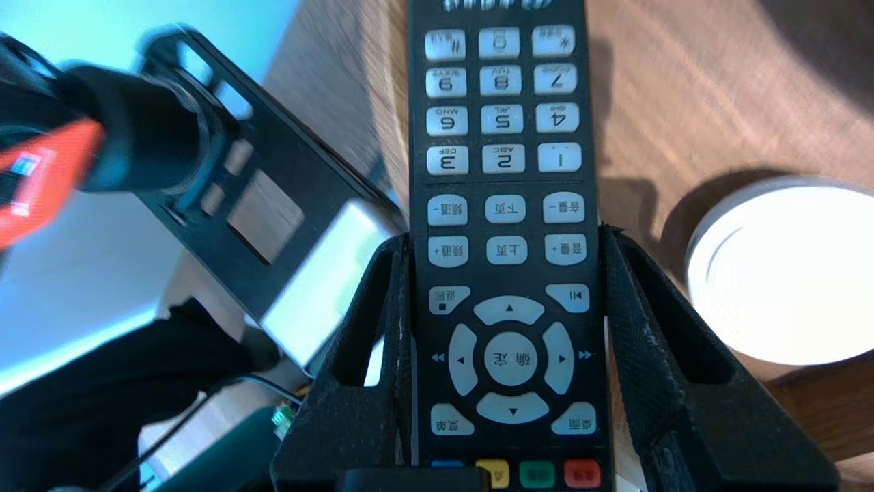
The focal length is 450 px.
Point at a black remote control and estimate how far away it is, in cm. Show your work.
Position in the image: (472, 171)
Opposite edges: (411, 247), (597, 244)
Apparent size = sqrt((597 - 411)^2 + (247 - 244)^2) = 186 px
Actual size: about 3.7 cm
Distance from the camera = focal length * actual size / apparent size = 450 * 3.7 / 186 = 9.0 cm
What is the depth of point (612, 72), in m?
0.229
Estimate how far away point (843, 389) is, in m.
0.216
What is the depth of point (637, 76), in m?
0.224
